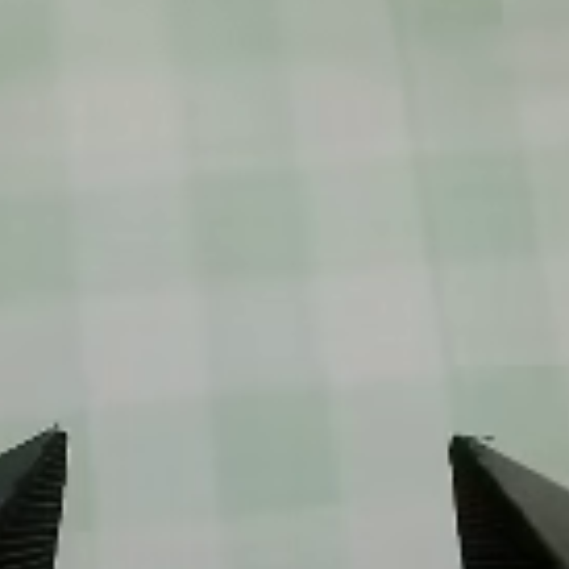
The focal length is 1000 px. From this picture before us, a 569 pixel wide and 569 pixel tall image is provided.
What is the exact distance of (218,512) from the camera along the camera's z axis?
317 mm

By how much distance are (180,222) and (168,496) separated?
0.09m

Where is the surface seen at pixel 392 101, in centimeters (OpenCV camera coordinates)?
(3.7, -6.3, 34.7)

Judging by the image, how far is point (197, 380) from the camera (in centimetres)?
32.5

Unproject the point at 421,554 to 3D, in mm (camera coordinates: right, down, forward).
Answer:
(44, 87, 318)

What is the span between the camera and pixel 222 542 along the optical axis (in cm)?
31.5

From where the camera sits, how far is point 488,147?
1.134 ft

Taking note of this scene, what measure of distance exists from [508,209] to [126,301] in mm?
133

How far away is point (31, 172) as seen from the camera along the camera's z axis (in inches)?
13.23

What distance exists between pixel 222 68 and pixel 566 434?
17.0 cm

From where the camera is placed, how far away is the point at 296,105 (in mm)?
345

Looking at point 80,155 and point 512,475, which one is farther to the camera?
point 80,155

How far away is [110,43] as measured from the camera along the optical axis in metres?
0.35

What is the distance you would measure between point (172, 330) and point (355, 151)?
0.09m

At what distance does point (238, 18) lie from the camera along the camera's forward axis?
35.1 centimetres

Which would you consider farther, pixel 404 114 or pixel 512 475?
pixel 404 114

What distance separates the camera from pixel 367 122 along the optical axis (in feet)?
1.13

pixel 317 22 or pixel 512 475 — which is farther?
pixel 317 22

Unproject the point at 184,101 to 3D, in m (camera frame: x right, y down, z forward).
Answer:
(-0.034, -0.063, 0.344)

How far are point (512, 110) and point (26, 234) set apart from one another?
6.75 inches

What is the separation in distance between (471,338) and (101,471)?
5.06 inches
